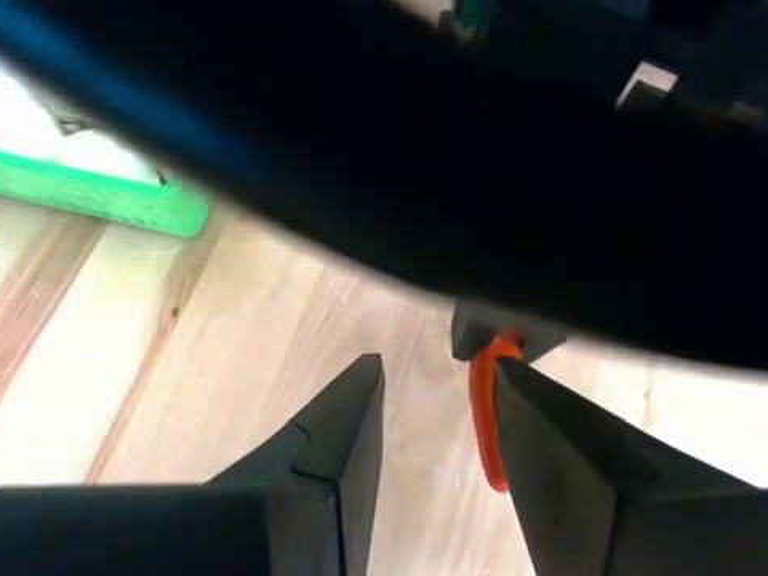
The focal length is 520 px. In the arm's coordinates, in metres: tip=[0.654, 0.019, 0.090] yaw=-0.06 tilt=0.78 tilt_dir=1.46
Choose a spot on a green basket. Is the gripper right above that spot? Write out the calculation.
Green basket: at (47, 184)
Spot straight below the gripper: (408, 436)
Offset right in the picture ~ -0.127 m
Offset up in the picture ~ 0.077 m
Picture right, in the arm's axes = (cos(yaw), sin(yaw)) = (cos(-0.06), sin(-0.06)) = (0.998, -0.060)
Picture up, in the arm's axes = (-sin(yaw), cos(yaw)) = (0.060, 0.998)
Move = offset right * picture right + offset up * picture up = -0.127 * (0.998, -0.060) + 0.077 * (0.060, 0.998) = (-0.122, 0.084) m
New position = tip + move = (0.654, 0.019) + (-0.122, 0.084) = (0.532, 0.103) m
Distance to move = sqrt((-0.122)**2 + 0.084**2) = 0.148 m
Lined up (within 0.02 m)? 0.148 >= 0.02, so no
